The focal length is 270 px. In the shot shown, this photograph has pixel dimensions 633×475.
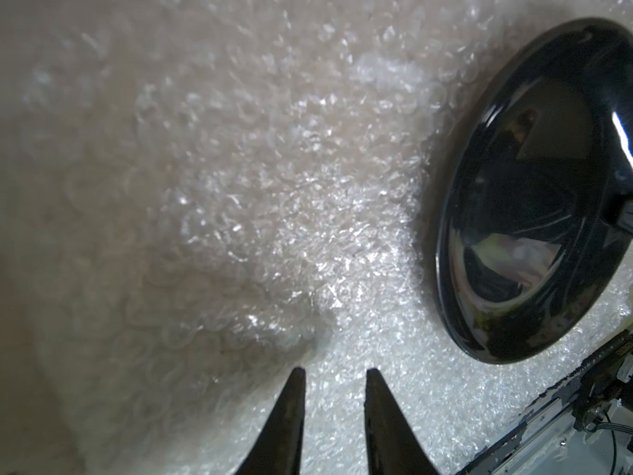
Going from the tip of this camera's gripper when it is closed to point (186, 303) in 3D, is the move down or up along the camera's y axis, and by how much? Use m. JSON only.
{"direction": "up", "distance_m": 0.030}

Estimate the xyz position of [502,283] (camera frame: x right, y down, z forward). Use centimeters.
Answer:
(10.4, 2.4, 14.1)

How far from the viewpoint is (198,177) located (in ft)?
0.255

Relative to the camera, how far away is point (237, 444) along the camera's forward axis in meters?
0.108

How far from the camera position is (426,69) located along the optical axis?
3.75 inches

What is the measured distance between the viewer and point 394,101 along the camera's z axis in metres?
0.094

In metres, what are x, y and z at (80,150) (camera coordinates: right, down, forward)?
(-0.056, -0.019, 0.067)

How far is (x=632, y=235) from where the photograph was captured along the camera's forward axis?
0.427 feet

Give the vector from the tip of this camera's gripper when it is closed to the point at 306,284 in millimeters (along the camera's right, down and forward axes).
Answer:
(-10, -33, 6)

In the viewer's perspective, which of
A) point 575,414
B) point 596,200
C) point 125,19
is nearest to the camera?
point 125,19

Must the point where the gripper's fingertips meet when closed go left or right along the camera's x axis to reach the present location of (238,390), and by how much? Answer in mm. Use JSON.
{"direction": "left", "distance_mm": 35}

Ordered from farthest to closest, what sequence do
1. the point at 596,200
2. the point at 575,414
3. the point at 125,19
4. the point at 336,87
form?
the point at 575,414 → the point at 596,200 → the point at 336,87 → the point at 125,19

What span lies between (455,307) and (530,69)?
9.9 centimetres

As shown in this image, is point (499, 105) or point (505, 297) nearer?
point (499, 105)

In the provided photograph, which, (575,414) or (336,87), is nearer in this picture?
(336,87)

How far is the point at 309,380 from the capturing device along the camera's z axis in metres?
0.114

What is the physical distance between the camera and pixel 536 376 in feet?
0.710

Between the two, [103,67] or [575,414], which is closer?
[103,67]

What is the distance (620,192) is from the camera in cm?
14.0

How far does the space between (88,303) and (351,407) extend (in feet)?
0.369

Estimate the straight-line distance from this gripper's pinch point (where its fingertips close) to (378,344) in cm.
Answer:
3.8

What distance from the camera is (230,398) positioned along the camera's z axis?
0.101 meters

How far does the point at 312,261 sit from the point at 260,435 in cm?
5.1

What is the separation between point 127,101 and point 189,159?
0.058 ft

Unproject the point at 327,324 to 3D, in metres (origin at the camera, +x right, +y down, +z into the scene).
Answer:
(0.005, 0.034, 0.110)

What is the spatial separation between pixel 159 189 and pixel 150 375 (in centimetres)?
5.5
